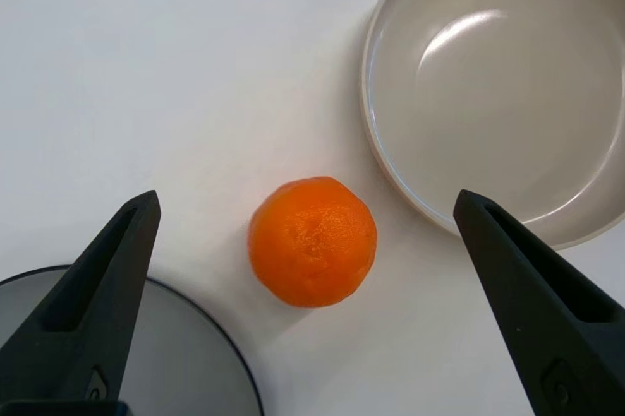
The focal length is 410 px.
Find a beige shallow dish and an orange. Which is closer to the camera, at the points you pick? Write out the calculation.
Beige shallow dish: pixel (519, 77), depth ≈ 28.0 cm
Orange: pixel (311, 228), depth ≈ 20.1 cm
Comparison: 20.1 < 28.0
Closer: orange
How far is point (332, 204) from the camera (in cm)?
20.3
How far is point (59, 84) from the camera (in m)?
0.261
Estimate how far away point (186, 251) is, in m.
0.266
